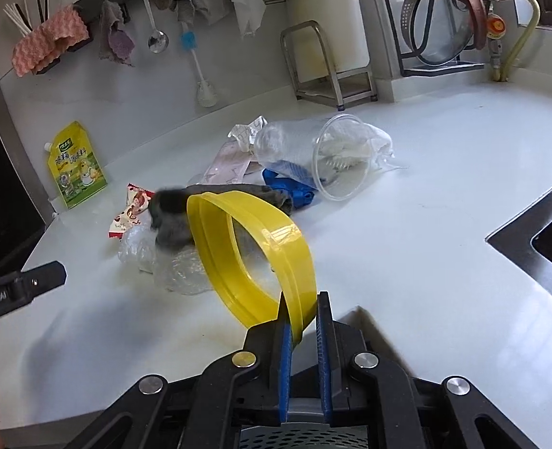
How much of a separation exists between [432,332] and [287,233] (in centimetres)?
9.2

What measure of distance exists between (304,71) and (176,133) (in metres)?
0.310

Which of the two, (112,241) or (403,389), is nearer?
(403,389)

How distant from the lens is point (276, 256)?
0.095 metres

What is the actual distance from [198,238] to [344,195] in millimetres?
148

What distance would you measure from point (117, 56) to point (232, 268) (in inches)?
20.76

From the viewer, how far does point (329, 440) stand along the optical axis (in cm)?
20.0

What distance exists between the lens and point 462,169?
0.229 metres

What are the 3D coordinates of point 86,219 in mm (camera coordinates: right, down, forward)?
(-345, -11, 458)

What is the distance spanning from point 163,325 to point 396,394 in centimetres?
17.3

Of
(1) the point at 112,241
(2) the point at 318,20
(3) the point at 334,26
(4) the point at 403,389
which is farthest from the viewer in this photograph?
(2) the point at 318,20

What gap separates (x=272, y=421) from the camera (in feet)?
0.202

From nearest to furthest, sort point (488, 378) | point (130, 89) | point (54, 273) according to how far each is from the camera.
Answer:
point (488, 378)
point (54, 273)
point (130, 89)

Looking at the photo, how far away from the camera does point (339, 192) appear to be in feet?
0.844

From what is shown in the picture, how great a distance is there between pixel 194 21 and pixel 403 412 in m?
0.697

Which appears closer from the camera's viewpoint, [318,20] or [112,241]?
[112,241]

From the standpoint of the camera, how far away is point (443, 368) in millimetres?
107

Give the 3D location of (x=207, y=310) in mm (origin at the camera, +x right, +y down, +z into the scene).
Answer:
(-47, 57, 189)

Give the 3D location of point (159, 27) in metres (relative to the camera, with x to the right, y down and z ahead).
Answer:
(-0.259, -0.421, 0.498)

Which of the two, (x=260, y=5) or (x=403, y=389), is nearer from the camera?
(x=403, y=389)

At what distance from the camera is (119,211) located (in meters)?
0.418

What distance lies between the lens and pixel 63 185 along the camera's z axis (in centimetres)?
56.4

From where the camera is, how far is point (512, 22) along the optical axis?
346 millimetres
